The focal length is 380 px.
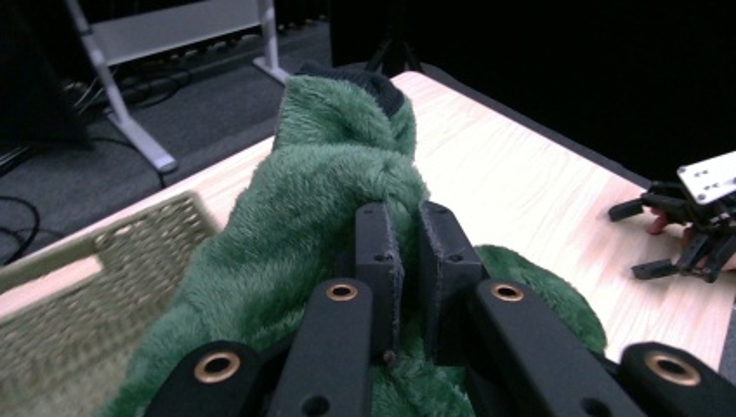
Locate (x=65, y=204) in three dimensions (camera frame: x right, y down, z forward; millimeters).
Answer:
(-1039, -16, 1281)

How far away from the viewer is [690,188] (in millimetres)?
405

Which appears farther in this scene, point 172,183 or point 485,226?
point 172,183

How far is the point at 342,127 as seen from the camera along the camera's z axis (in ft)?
0.478

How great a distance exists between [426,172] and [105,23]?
58.79 inches

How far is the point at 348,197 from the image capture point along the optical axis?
11.4 centimetres

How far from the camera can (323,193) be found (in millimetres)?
113

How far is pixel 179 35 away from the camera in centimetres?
159.7

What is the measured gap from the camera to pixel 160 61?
6.274 ft

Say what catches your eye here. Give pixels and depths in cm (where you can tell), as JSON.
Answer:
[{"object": "green cloth", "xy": [320, 165]}, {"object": "basket", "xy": [106, 287], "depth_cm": 32.6}]

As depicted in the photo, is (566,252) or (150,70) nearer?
(566,252)

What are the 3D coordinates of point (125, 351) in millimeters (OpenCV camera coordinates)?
(-218, 129, 336)

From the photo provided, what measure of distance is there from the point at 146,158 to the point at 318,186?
1.584 m

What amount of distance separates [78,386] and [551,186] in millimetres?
600

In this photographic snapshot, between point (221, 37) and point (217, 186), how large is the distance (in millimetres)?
1931

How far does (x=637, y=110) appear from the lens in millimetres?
1234

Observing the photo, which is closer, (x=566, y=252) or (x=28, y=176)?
(x=566, y=252)

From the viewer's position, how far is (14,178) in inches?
52.70
